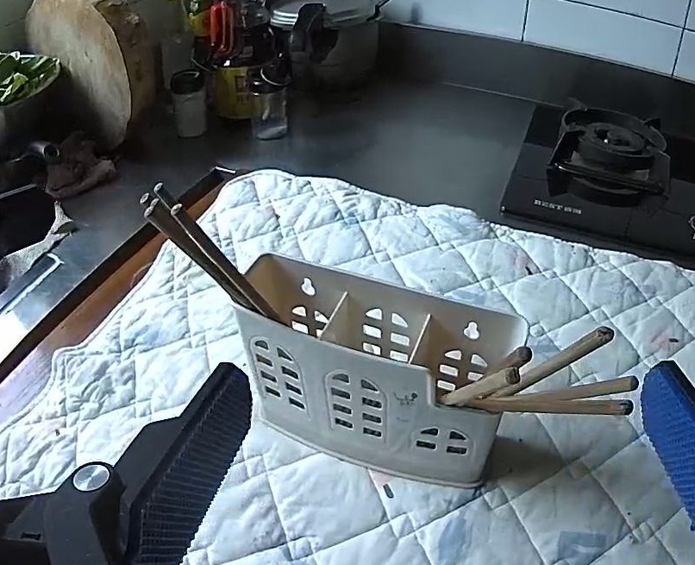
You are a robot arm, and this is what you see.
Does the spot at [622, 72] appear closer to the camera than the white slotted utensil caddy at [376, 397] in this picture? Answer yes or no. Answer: no
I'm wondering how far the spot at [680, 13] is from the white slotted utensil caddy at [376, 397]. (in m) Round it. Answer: 0.97m
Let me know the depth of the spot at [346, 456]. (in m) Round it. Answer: The camera is 0.42m from the spot at [346, 456].
